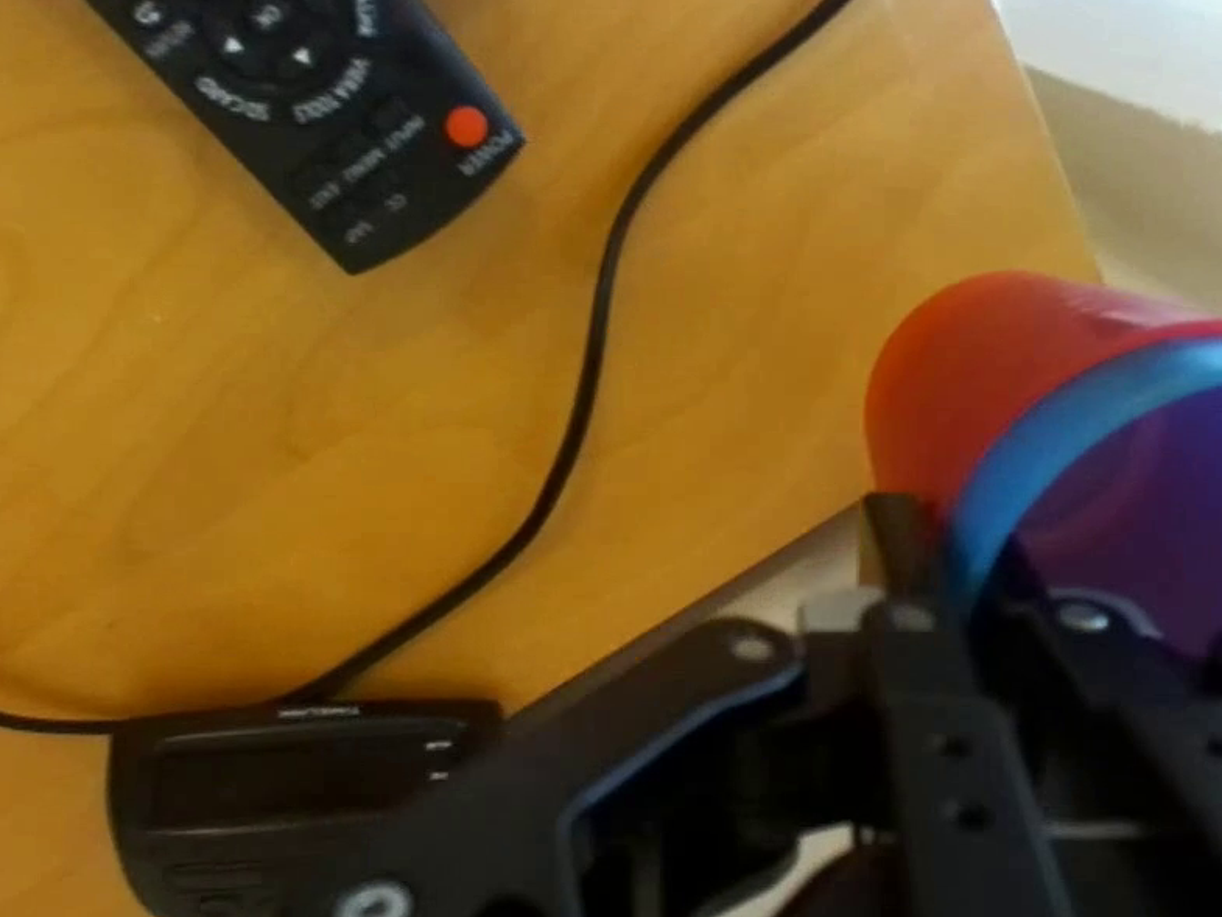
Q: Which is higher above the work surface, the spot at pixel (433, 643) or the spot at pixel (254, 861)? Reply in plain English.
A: It's the spot at pixel (254, 861).
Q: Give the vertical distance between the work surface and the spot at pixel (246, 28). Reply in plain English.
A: Its height is 25 mm.
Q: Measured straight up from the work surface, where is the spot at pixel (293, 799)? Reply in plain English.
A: It's 36 mm up.
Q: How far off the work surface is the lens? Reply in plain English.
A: The camera is at 274 mm.
